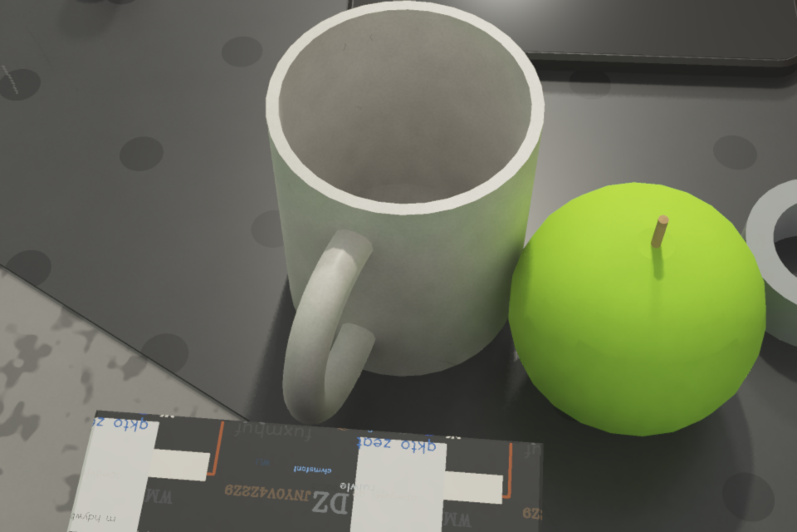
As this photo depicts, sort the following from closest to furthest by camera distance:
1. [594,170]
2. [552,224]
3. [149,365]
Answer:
1. [552,224]
2. [149,365]
3. [594,170]

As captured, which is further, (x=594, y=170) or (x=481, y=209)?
(x=594, y=170)

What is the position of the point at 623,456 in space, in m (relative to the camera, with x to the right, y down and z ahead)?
(0.061, 0.051, 0.327)

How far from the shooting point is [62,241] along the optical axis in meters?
0.365

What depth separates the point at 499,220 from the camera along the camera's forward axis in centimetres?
29.3

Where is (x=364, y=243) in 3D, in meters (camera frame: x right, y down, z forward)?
(-0.008, -0.005, 0.285)

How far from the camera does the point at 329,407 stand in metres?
0.298

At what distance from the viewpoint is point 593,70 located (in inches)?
15.74

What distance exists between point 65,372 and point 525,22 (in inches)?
7.31

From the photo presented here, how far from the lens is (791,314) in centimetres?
33.6

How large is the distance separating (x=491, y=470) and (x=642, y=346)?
5.4cm

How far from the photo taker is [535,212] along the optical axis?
371 mm

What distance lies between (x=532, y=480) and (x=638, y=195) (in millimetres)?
86

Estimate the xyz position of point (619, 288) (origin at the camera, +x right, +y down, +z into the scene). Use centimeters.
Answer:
(5.2, 0.5, 28.8)

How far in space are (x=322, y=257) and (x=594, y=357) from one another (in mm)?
69

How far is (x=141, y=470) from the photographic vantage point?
25.6 centimetres

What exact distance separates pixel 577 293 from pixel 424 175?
9.0 cm

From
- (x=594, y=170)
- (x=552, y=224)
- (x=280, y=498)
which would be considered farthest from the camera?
(x=594, y=170)

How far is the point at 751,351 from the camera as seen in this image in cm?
29.9

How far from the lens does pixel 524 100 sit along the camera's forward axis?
303 millimetres

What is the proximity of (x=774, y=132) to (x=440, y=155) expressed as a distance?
0.113 m

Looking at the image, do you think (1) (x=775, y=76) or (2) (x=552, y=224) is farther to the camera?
(1) (x=775, y=76)

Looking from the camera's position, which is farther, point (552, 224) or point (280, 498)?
point (552, 224)
